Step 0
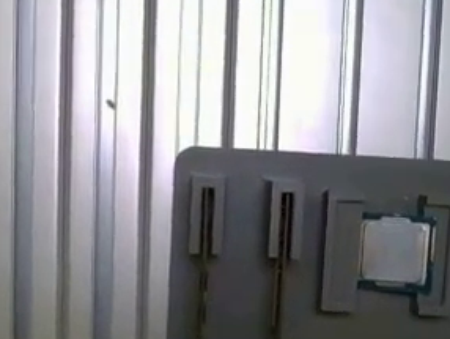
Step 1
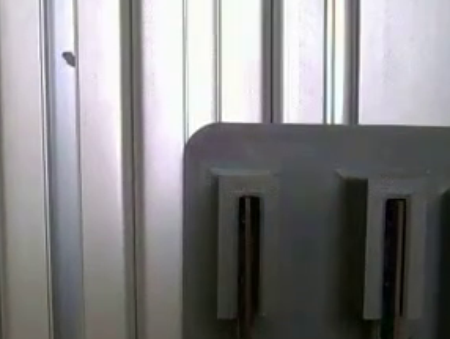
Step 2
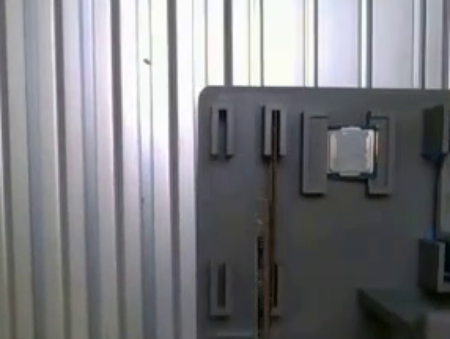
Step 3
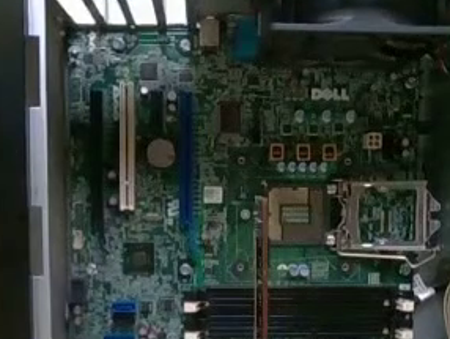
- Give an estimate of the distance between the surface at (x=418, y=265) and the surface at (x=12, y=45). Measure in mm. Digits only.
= 313
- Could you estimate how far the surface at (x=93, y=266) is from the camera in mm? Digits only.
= 432
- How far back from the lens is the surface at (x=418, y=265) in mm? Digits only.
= 447
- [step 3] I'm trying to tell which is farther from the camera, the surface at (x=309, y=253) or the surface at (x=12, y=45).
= surface at (x=309, y=253)
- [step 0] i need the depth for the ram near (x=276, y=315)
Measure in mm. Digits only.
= 299
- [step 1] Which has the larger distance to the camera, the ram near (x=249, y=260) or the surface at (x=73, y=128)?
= surface at (x=73, y=128)
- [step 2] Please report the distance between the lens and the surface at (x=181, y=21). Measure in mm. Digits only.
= 454
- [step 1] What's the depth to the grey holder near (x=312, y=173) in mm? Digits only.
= 172
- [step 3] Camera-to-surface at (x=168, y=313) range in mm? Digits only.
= 436
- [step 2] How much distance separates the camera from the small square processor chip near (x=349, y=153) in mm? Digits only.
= 440
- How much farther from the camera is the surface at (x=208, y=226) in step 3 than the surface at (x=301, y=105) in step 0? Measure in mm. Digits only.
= 126
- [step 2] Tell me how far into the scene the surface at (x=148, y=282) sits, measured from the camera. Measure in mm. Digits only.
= 447
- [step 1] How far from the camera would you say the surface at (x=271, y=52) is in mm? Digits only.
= 181
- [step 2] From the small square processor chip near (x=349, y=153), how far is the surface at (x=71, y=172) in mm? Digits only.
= 197
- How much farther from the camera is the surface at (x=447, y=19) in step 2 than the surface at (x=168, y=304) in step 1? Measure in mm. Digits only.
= 286
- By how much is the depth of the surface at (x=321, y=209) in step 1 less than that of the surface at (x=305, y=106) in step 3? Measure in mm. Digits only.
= 272
